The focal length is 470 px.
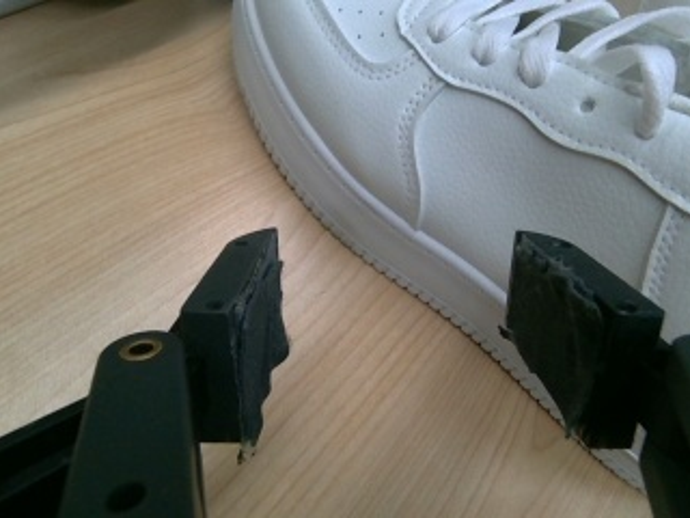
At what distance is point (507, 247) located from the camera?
0.470 feet

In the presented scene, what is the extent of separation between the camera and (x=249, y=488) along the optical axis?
0.454 feet

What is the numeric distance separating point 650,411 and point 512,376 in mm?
111

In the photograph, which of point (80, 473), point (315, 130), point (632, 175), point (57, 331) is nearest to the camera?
point (80, 473)

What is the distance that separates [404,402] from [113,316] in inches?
3.93

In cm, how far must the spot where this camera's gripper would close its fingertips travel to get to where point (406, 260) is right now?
5.7

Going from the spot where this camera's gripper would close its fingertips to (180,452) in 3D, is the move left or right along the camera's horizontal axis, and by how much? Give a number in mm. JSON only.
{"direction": "left", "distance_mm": 29}

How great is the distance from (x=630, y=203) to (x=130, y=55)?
0.614 feet

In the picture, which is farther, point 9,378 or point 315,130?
point 315,130

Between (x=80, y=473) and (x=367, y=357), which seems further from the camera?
(x=367, y=357)

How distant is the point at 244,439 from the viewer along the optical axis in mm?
77

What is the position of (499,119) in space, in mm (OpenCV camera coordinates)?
(45, -40, 135)

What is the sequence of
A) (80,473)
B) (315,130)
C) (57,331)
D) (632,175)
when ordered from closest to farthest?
(80,473)
(632,175)
(57,331)
(315,130)

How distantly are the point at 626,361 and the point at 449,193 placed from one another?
8.4 centimetres

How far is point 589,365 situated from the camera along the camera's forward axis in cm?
7.5

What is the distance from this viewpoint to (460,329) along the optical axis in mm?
181

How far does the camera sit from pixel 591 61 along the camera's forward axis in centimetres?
12.8

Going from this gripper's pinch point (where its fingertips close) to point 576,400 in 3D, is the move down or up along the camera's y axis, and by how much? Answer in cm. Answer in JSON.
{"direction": "down", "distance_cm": 2.2}

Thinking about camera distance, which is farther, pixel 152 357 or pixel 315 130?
pixel 315 130

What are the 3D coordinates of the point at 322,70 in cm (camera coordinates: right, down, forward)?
(-0.7, -6.2, 15.4)

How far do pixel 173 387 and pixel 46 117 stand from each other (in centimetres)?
15.1

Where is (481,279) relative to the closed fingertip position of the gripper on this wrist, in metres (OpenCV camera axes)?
(0.034, 0.005, 0.041)

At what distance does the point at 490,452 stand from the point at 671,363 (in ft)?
0.363

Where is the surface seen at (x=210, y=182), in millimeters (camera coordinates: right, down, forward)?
(-50, -29, 175)

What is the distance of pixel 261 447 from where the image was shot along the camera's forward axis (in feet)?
0.472

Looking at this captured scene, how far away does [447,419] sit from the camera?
0.540 feet

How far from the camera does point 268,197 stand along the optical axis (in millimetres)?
180
